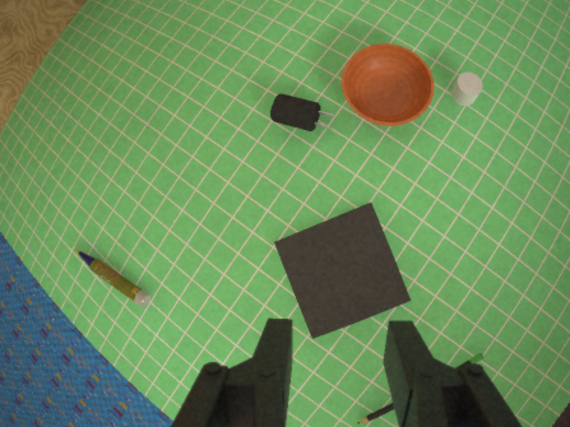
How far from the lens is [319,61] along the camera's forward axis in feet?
1.280

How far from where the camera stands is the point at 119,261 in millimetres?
409

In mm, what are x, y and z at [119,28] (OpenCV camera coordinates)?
(-239, -264, 456)

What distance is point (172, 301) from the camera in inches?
15.37

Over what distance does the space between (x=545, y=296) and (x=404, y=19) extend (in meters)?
0.342

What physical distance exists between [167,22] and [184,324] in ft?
1.247

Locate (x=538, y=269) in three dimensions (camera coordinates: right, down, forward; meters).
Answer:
(0.259, 0.056, 0.319)

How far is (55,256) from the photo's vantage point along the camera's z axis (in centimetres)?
43.1

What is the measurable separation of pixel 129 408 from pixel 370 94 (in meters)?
1.315

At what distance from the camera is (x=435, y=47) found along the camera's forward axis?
0.367 metres

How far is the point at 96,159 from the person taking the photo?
17.06 inches

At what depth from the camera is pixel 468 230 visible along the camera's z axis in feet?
1.114

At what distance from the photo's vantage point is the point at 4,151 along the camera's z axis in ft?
1.571

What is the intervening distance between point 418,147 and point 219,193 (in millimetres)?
212
